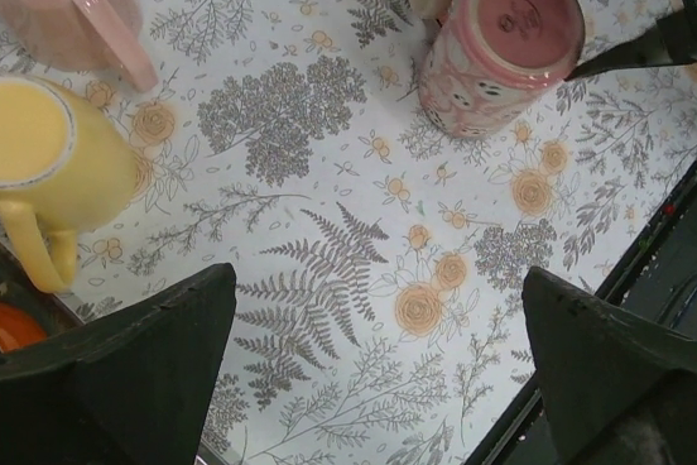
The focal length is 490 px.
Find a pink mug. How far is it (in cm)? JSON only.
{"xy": [510, 39], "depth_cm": 30.2}
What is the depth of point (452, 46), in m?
0.314
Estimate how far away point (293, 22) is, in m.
0.383
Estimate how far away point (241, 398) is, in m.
0.341
